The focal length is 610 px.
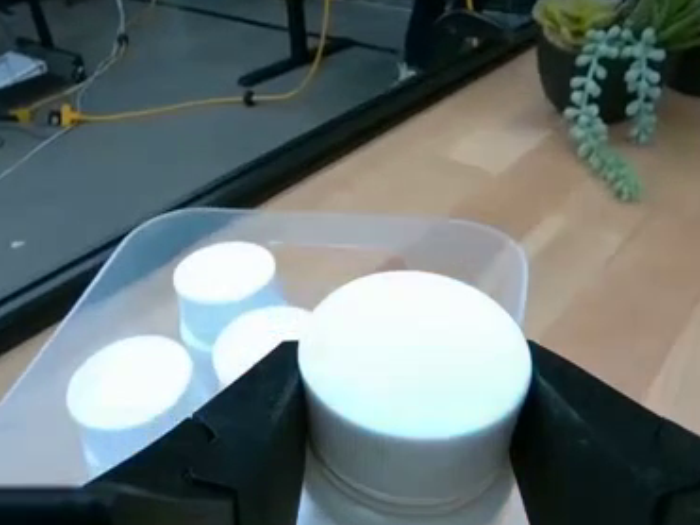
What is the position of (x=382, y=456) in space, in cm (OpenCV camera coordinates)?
(0.4, 2.7, 8.6)

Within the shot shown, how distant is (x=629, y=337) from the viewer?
281mm

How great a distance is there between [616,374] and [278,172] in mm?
233

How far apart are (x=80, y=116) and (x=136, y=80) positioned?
0.476 m

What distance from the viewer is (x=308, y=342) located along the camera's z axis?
0.096 metres

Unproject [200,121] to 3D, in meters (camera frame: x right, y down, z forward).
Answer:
(-0.630, -0.593, 2.571)

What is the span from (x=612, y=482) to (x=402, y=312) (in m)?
0.042

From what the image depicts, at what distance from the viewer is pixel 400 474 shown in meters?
0.087

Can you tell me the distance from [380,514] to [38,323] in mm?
255

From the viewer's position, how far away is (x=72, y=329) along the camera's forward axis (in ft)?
0.609

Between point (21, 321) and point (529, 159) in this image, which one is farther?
point (529, 159)

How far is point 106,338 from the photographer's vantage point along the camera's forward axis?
0.193m

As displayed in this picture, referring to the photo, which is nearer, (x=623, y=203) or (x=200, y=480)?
(x=200, y=480)

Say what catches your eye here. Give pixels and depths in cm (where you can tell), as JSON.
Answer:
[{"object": "basket", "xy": [470, 259]}, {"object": "bottle", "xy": [414, 376], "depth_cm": 9.1}]

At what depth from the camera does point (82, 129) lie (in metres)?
2.551

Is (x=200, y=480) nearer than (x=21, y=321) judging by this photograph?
Yes

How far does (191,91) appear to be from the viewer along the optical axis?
2856 mm

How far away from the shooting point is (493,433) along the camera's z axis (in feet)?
0.281
